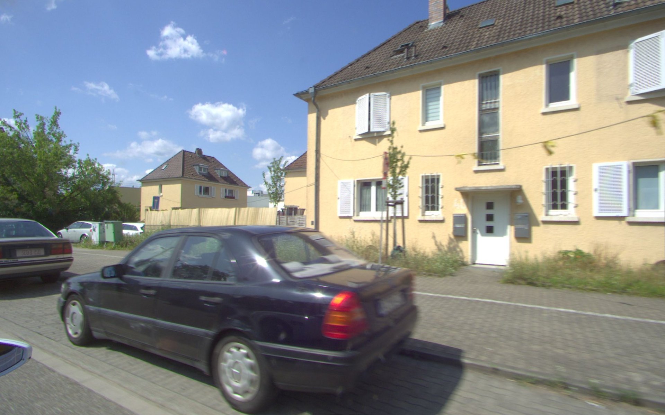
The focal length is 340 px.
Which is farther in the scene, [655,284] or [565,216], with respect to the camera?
[565,216]

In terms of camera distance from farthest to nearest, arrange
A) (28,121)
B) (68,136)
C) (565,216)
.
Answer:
(68,136) → (28,121) → (565,216)

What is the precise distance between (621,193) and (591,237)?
123 cm

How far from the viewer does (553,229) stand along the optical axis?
9265 millimetres

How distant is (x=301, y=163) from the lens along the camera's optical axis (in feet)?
108

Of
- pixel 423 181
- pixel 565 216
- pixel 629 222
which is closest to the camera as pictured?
pixel 629 222

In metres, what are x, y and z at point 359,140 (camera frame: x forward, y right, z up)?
(12.59, 0.97, 2.61)

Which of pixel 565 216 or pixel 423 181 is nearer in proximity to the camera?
pixel 565 216

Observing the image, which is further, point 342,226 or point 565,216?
point 342,226

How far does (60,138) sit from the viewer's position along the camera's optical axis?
1223 inches

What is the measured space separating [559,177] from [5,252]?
12.8m

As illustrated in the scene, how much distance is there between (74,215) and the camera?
31.6 metres

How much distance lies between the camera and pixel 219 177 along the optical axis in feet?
151

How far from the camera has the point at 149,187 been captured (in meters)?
43.4

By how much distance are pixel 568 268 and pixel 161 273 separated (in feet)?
27.0

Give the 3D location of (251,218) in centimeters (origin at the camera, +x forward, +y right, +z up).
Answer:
(1546, -370, -20)

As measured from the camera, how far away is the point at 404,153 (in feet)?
38.1

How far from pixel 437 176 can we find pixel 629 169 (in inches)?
187

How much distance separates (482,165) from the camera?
34.1 feet

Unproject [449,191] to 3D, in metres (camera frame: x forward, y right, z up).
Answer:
(10.79, 3.68, 0.70)

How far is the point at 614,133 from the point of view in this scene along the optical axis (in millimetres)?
8622

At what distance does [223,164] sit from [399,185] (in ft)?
145

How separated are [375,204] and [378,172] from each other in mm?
1114
